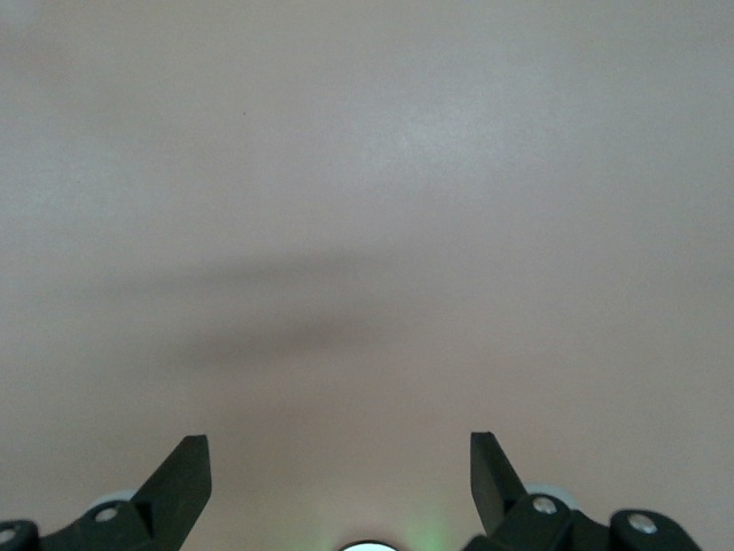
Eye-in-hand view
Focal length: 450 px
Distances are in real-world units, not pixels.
| spatial distance pixel (227, 347) to pixel (567, 318) | 0.50 metres. |
| camera-to-pixel (715, 326) distance | 0.64 metres. |
| depth of pixel (567, 318) | 0.64 metres. |
